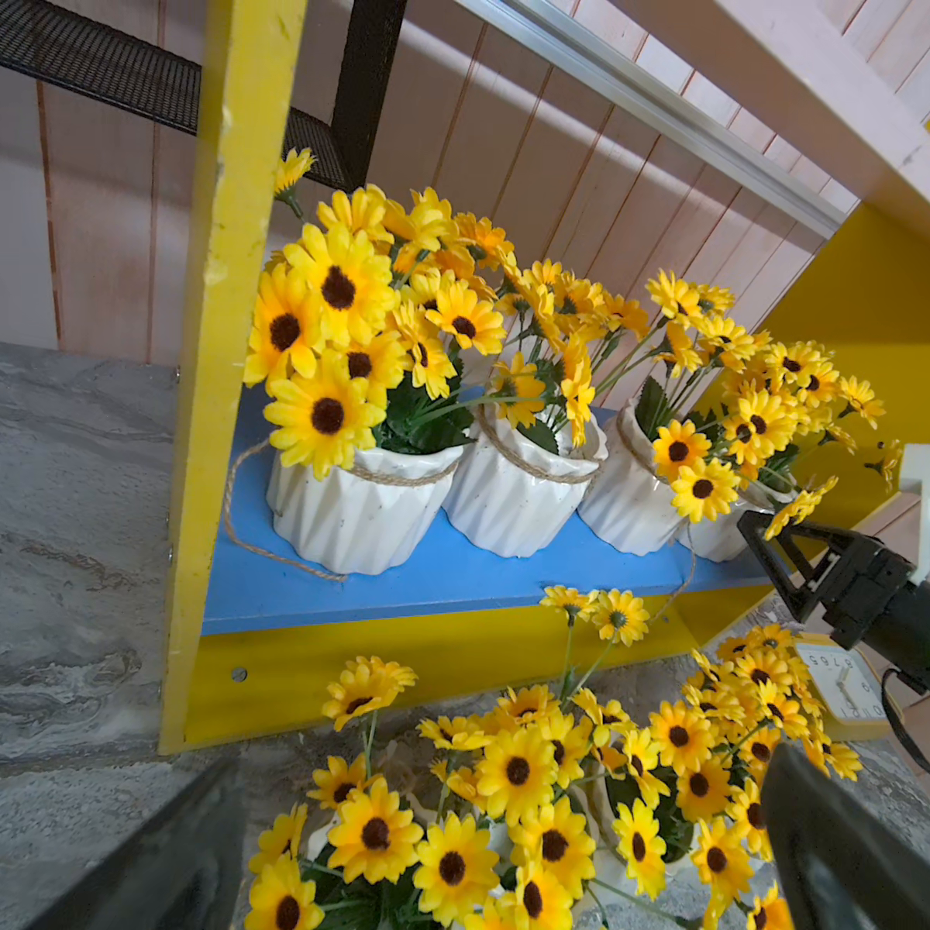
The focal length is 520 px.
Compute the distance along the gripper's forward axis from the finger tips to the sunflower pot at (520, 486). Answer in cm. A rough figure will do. Around 20 cm forward.
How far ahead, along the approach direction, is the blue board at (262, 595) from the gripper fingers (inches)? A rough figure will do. I'd say 5 in.
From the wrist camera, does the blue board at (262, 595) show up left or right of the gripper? Left.
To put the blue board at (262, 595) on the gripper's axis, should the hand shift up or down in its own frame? In the end effector's frame, the vertical direction toward the blue board at (262, 595) is down.
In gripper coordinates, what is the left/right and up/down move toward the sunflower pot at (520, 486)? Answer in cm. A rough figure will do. It's 1 cm right and 5 cm down in the gripper's frame.
